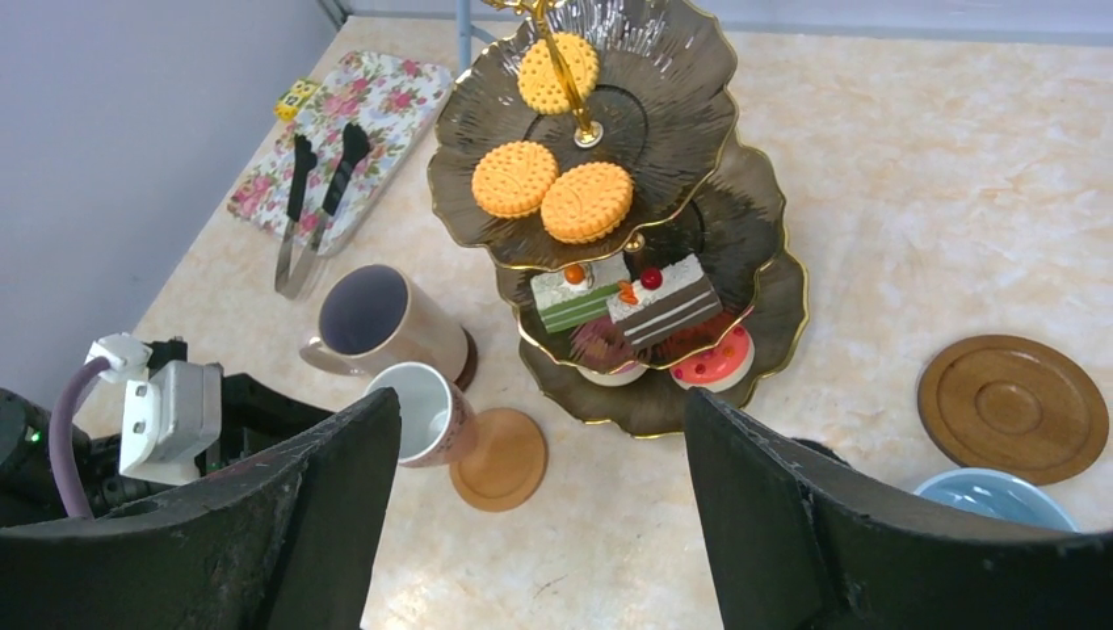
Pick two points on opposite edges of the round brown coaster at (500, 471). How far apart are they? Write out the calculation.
Real size ≈ 8.8 cm
Edges: (477, 508), (526, 415)
Size in the image = √((526 - 477)² + (508 - 415)²) = 105 px
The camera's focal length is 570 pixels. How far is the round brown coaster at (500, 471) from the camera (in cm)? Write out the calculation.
Distance = focal length · real size / size in the image = 570 · 8.8 / 105 = 47.8 cm
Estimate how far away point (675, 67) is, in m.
0.293
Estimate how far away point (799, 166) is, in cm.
53.9
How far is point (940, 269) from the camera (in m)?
0.461
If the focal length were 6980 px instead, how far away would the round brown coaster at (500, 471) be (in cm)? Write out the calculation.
Distance = focal length · real size / size in the image = 6980 · 8.8 / 105 = 585.0 cm
